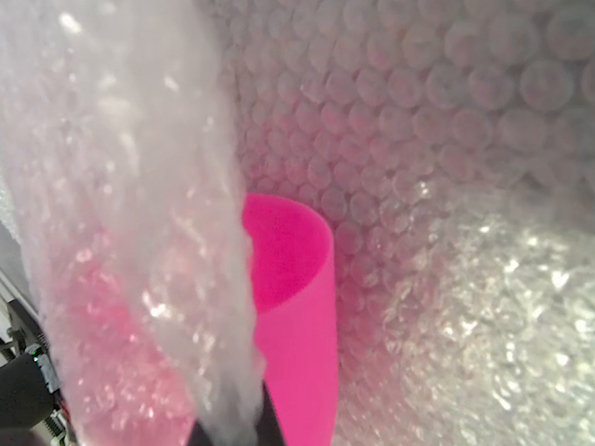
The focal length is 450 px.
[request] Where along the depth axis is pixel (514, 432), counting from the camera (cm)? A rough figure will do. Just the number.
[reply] 15
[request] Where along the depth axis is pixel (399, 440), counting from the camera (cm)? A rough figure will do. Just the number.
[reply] 18
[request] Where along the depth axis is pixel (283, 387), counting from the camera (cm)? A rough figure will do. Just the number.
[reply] 12
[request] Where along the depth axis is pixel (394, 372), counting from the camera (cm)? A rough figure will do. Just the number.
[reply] 16
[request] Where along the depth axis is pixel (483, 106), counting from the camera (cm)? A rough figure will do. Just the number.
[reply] 11
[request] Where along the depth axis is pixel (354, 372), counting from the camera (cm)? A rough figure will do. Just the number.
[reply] 18
